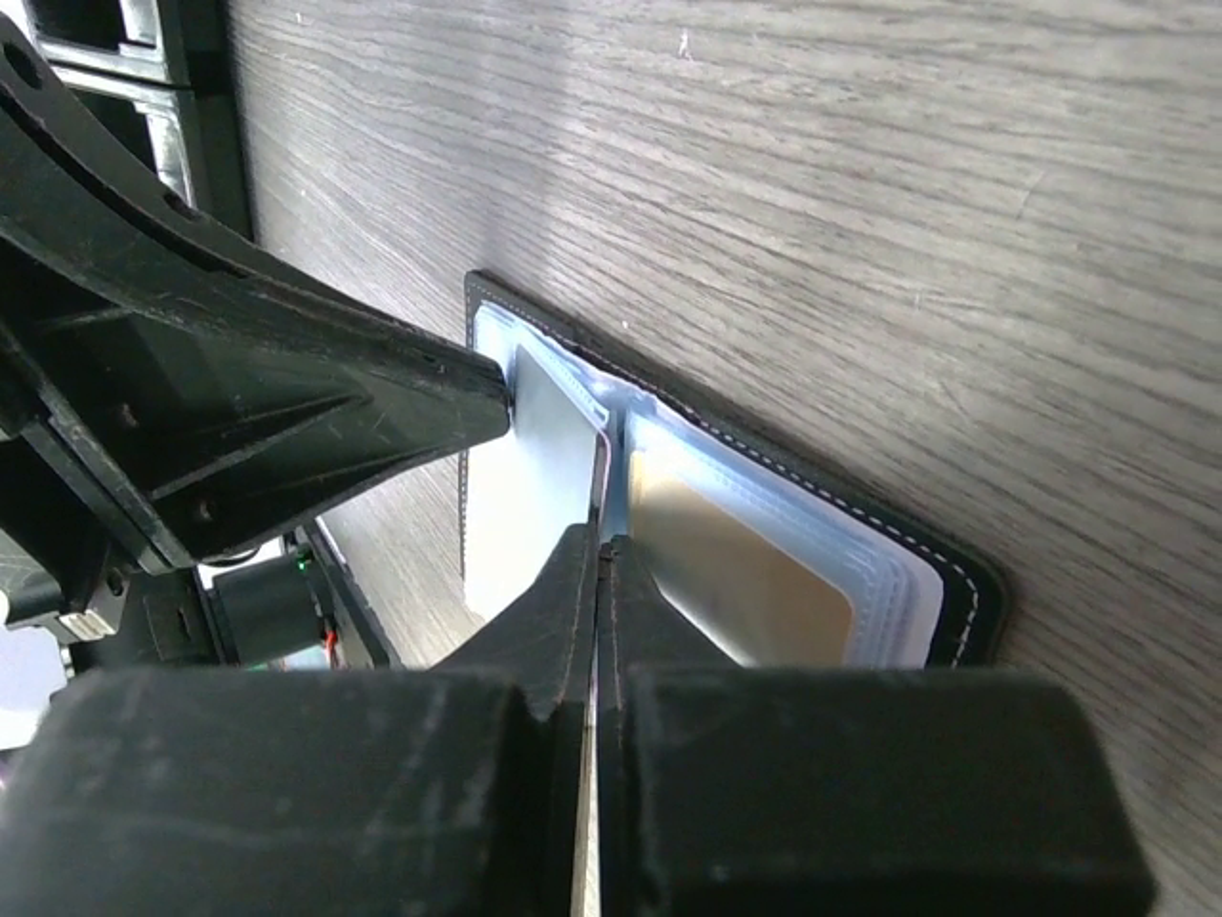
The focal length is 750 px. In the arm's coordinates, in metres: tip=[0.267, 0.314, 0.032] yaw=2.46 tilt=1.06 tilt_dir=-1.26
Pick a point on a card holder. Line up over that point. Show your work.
Card holder: pixel (795, 572)
Going straight down, the gripper lands at: (664, 527)
Offset right in the picture ≈ 0.039 m
Offset up in the picture ≈ 0.009 m, after correcting for the viewing angle (in raw pixels, the point is below the landing spot)
Picture right, in the arm's axes = (cos(yaw), sin(yaw)) = (cos(2.46), sin(2.46)) = (-0.777, 0.630)
Picture up, in the arm's axes = (-sin(yaw), cos(yaw)) = (-0.630, -0.777)
Move = offset right × picture right + offset up × picture up = 0.039 × (-0.777, 0.630) + 0.009 × (-0.630, -0.777) = (-0.036, 0.018) m
Goal = tip + move = (0.267, 0.314) + (-0.036, 0.018) = (0.231, 0.332) m
Distance to move = √((-0.036)² + 0.018²) = 0.040 m
Lined up before moving (within 0.02 m)? 0.040 ≥ 0.02, so no
